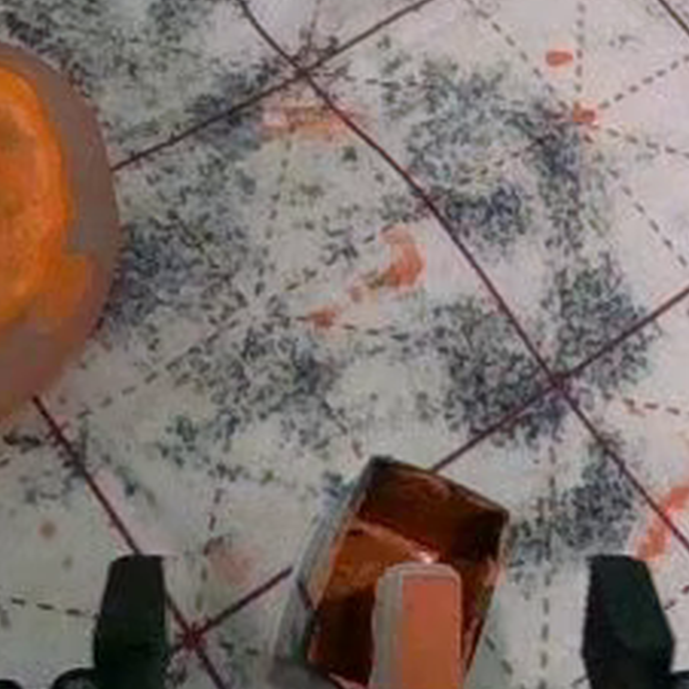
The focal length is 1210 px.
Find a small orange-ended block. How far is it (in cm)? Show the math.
Pixel: (422, 599)
Edge pixels: (376, 640), (461, 640)
Apparent size = 461 - 376 = 85 px
True size ≈ 1.2 cm
Depth = focal length * true size / apparent size = 1210 * 1.2 / 85 = 17.1 cm
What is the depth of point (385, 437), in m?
0.25
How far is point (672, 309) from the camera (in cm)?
28.6
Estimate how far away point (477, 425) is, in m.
0.26
